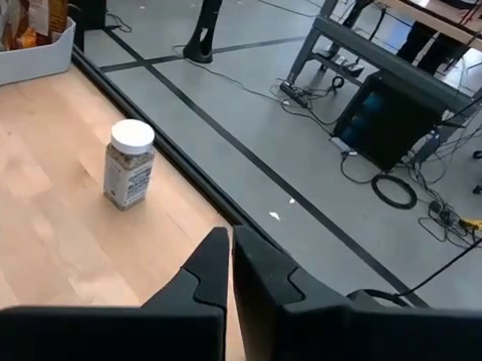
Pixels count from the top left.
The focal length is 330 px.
> How wide do my fingers need to spread to hold the white-lidded spice jar?
5.2 cm
> i need the depth for the white-lidded spice jar
34.1 cm
